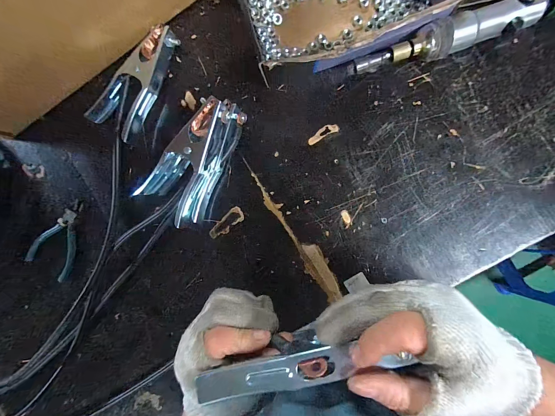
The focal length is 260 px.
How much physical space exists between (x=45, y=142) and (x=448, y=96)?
23.04 inches

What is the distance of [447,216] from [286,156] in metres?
0.231

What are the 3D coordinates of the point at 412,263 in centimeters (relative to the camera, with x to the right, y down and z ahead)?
(18.2, 7.5, 34.8)

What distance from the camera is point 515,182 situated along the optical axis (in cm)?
33.7

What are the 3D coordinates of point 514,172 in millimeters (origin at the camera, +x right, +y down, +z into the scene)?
(310, -46, 337)

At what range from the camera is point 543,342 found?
1167 millimetres

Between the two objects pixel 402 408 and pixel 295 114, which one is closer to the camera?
pixel 402 408

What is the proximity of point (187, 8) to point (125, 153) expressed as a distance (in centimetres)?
22.6

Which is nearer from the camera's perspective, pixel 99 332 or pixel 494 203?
pixel 494 203

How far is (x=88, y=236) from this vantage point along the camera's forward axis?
389mm

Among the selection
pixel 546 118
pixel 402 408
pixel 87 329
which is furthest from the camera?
pixel 87 329

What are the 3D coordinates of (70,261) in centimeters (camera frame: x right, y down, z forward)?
(-31.2, 8.1, 38.8)

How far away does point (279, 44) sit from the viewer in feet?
1.161

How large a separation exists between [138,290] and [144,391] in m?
0.154

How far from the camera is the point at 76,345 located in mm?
387

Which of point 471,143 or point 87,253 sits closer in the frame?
point 471,143

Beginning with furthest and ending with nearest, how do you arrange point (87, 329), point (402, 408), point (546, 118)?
point (87, 329), point (546, 118), point (402, 408)

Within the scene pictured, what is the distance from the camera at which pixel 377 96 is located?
351 millimetres

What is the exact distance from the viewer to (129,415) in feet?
1.292

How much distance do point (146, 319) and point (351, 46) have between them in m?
0.473

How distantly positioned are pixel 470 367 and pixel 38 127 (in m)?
0.572

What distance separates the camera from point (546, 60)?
330mm

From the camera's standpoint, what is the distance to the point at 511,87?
0.334m
